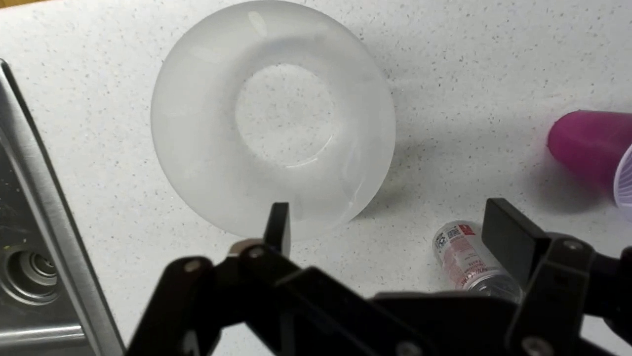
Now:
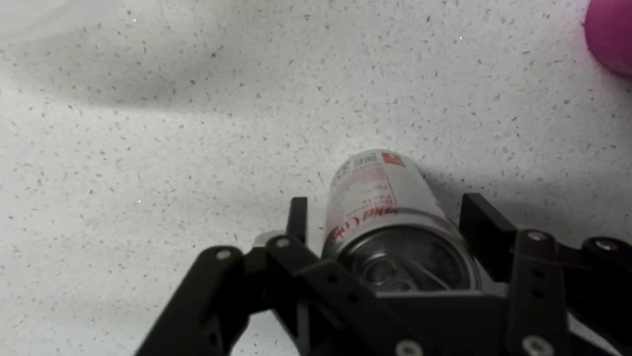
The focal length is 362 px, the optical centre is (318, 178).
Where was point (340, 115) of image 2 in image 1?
[431, 208]
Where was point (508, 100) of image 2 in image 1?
[517, 185]
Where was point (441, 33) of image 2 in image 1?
[477, 161]
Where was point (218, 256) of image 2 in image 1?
on the gripper
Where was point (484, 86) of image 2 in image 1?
[504, 181]
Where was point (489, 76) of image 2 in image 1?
[505, 176]
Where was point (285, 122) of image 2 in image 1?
[403, 216]
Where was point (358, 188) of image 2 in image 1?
[457, 253]
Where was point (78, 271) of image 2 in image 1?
hidden
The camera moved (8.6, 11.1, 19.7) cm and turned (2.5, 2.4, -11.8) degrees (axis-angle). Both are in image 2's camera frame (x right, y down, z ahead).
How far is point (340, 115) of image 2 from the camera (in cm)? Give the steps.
Match in image 1: (431, 208)
Lens distortion: small
Corrected for the turn = (431, 208) rotated by (-2.5, -2.4, 11.8) degrees = (405, 244)
Disparity in y = 244 − 115 = 129 px
Pixels from centre = 244 − 178 = 66 px
Depth = (focal length × move down − pixels from centre × move ahead) / disparity = (362 × 11.1 − 66 × 19.7) / 129 = (4018.2 − 1300.2) / 129 = 2718 / 129 = 21.1 cm
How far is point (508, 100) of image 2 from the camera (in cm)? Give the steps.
Match in image 1: (517, 185)
Lens distortion: small
Corrected for the turn = (517, 185) rotated by (-2.5, -2.4, 11.8) degrees = (491, 239)
Disparity in y = 239 − 100 = 139 px
Pixels from centre = 239 − 178 = 61 px
Depth = (focal length × move down − pixels from centre × move ahead) / disparity = (362 × 11.1 − 61 × 19.7) / 139 = (4018.2 − 1201.7) / 139 = 2816.5 / 139 = 20.3 cm
